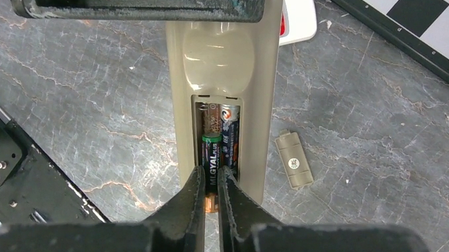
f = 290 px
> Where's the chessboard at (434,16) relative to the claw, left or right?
Right
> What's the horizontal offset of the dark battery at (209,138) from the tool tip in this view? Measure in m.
Left by 0.001 metres
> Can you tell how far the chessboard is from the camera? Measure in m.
0.248 metres
